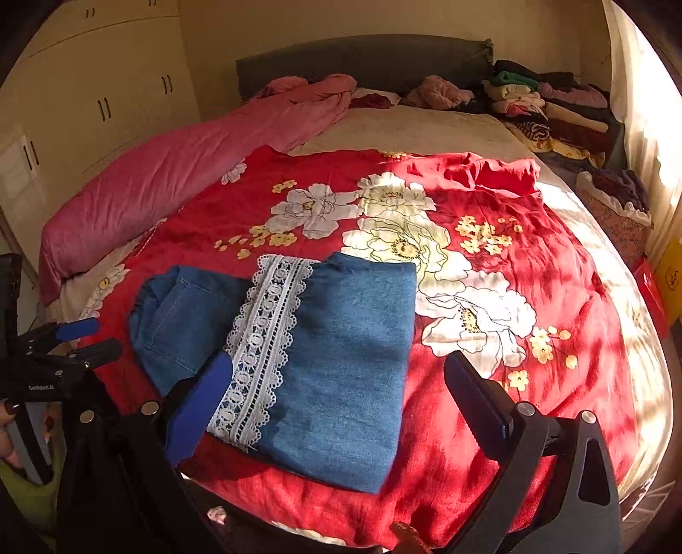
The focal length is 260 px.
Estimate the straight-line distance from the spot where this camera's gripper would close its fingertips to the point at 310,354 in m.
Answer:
0.109

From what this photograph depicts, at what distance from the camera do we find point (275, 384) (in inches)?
8.50

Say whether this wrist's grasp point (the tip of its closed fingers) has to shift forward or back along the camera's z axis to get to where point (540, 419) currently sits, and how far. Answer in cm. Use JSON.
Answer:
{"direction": "back", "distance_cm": 7.5}

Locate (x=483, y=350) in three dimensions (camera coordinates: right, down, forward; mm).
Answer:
(141, 69, 221)

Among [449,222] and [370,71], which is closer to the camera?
[449,222]

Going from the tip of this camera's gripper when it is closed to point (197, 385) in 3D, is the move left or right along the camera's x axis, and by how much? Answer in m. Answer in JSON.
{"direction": "left", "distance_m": 0.052}

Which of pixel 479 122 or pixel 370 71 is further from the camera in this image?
pixel 370 71

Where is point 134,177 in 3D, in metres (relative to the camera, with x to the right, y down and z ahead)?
(-0.504, -0.254, 0.462)

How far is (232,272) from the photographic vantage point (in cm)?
35.2

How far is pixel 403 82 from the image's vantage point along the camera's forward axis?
1443 mm

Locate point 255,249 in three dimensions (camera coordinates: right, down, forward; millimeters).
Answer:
(-123, -45, 378)

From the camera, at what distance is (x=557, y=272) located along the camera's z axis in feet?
0.839

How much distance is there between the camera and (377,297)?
25.6 centimetres

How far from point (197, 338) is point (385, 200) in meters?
0.357

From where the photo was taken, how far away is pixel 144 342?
23.0 centimetres

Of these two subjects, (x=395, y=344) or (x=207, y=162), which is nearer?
(x=395, y=344)

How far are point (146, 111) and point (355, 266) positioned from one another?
268.2 cm

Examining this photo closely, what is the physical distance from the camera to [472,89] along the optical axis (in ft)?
4.214

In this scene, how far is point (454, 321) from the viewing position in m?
0.246

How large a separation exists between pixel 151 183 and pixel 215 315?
48.1 cm

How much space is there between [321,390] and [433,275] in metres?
0.189

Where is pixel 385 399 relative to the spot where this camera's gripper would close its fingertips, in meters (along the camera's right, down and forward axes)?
(0.038, 0.060, 0.065)

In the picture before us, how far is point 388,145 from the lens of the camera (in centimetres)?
74.0

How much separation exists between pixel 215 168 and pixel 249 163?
10.0cm

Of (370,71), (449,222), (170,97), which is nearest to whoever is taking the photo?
(449,222)

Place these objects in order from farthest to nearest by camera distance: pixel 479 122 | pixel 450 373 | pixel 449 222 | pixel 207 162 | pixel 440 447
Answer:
pixel 479 122
pixel 207 162
pixel 449 222
pixel 440 447
pixel 450 373

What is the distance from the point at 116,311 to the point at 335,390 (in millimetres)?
386
